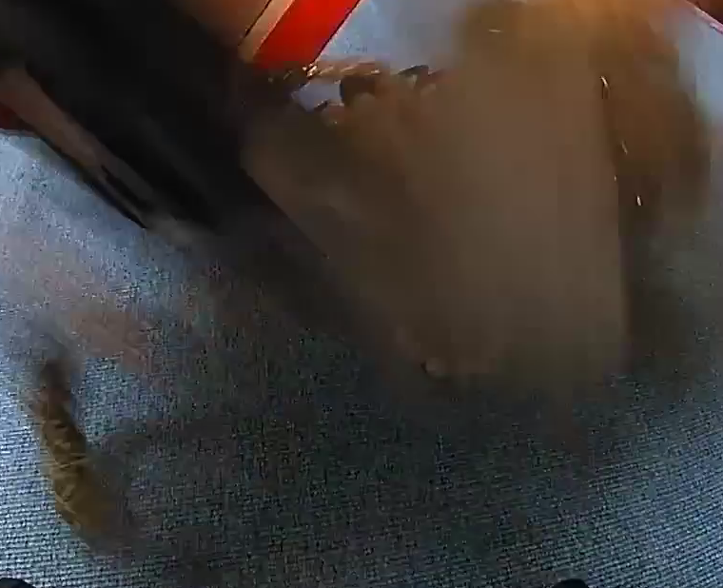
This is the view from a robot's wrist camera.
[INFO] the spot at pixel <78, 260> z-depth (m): 0.166
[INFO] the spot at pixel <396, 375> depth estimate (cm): 14.6
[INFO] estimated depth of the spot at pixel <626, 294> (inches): 7.0
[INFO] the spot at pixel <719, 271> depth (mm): 196
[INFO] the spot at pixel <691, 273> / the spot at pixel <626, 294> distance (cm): 4.0
